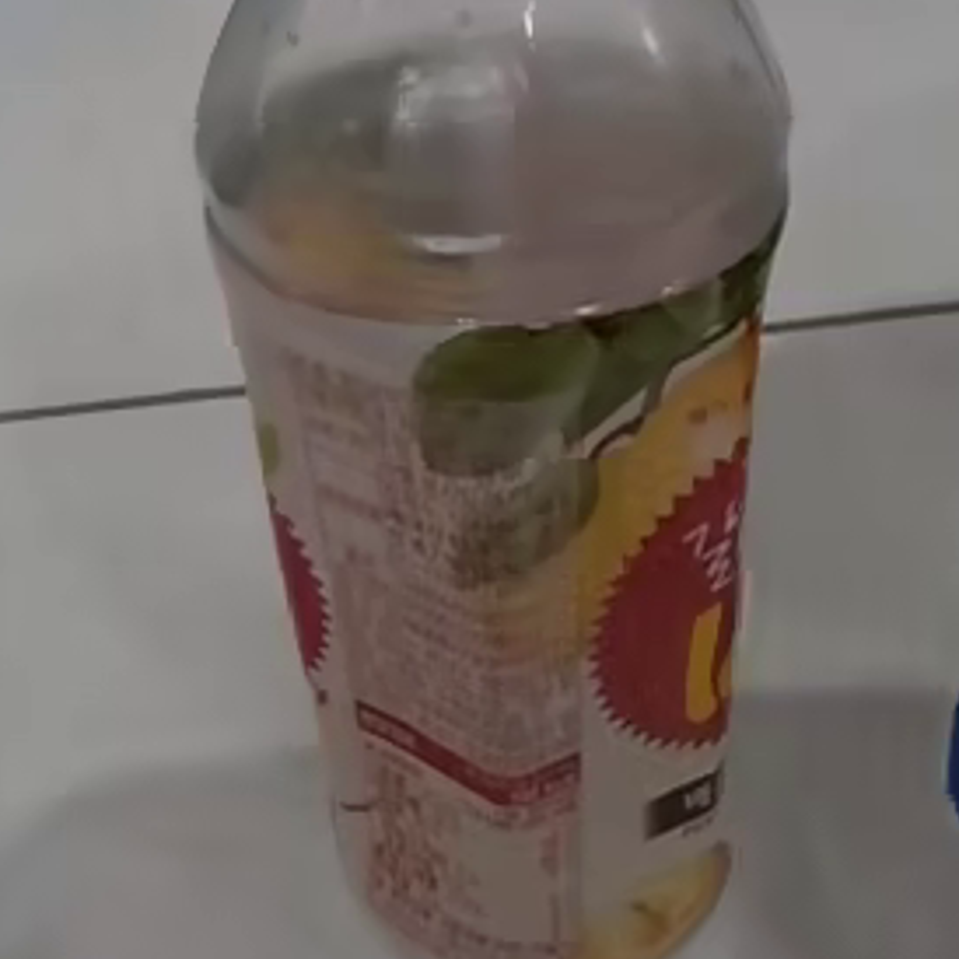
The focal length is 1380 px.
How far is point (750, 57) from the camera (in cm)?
14.5
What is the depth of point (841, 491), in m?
0.32
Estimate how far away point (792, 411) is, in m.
0.34
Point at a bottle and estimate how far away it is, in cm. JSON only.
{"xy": [505, 281], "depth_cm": 13.7}
